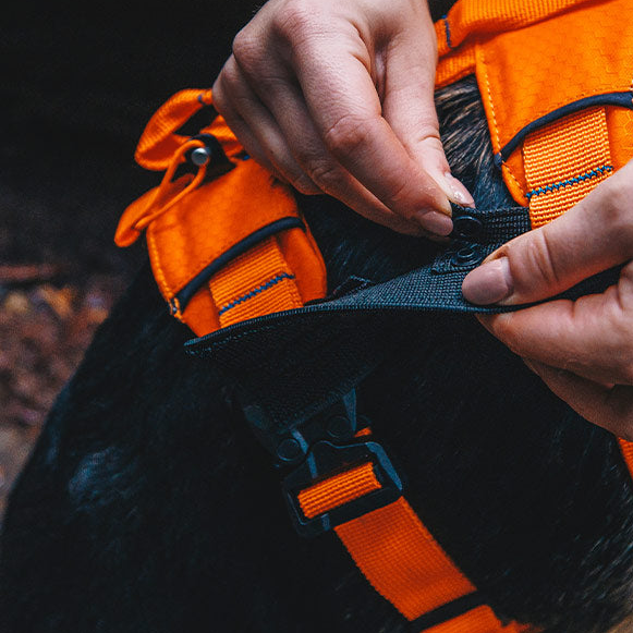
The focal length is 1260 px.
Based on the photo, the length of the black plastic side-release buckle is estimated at 6 centimetres.
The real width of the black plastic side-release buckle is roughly 4 centimetres.
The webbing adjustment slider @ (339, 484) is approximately 4 centimetres in width.
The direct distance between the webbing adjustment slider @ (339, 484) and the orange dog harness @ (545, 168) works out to 12 centimetres.
